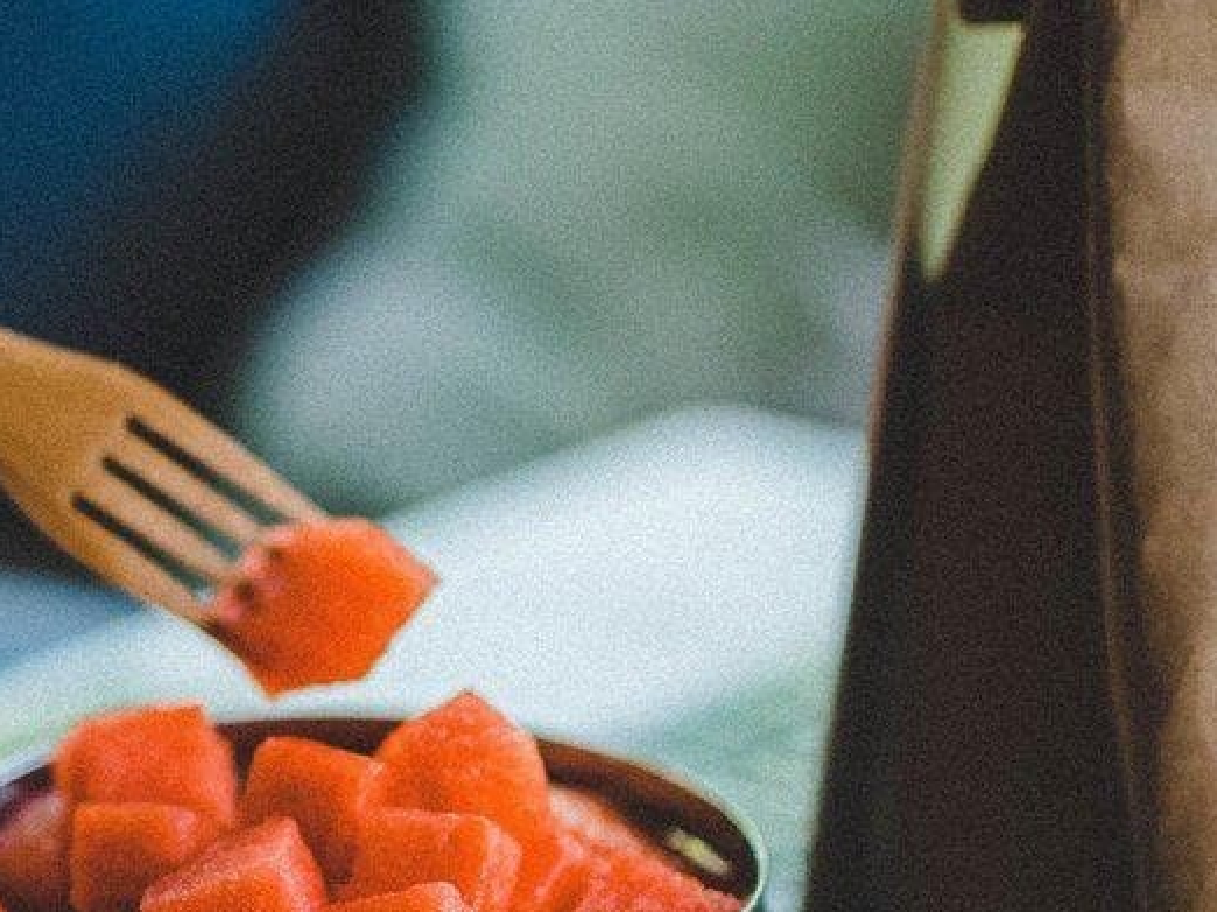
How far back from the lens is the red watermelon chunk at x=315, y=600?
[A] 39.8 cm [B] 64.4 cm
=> [B] 64.4 cm
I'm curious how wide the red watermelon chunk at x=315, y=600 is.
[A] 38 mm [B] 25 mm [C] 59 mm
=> [B] 25 mm
